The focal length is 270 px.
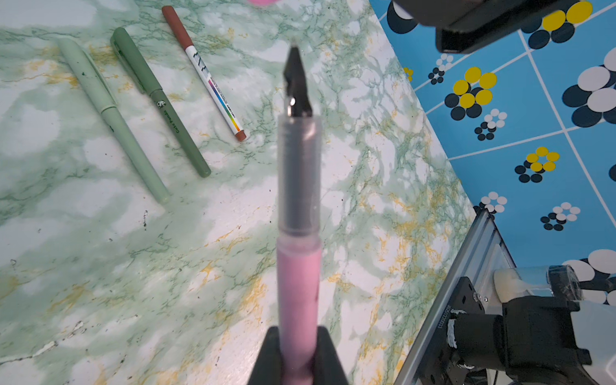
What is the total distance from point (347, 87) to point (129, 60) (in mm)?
299

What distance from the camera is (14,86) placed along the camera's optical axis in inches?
7.04

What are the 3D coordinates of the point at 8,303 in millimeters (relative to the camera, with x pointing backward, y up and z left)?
(-155, -61, 176)

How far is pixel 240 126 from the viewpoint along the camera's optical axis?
286 millimetres

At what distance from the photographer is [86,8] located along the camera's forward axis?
219mm

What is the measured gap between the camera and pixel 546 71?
486 mm

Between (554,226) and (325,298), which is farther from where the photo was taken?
(554,226)

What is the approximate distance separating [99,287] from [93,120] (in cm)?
11.8

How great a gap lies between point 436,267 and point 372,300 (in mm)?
162

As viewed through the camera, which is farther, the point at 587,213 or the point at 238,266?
the point at 587,213

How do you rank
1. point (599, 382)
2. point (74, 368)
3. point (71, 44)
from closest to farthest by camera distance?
point (74, 368)
point (71, 44)
point (599, 382)

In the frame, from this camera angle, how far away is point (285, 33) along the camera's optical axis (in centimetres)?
36.9

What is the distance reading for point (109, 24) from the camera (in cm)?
22.8

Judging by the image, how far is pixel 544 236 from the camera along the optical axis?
1.906 feet

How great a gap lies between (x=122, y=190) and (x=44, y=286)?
72mm

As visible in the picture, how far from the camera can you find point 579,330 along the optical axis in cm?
29.7

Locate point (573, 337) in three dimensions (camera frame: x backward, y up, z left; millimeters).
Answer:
(-299, -140, -272)

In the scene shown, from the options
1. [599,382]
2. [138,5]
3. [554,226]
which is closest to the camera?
[138,5]

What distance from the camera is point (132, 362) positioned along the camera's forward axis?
18.3cm

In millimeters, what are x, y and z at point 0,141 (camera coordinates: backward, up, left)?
(-168, 31, 200)

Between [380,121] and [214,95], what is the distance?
0.287 m

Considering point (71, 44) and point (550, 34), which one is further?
point (550, 34)

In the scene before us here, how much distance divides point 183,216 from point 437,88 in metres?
0.581
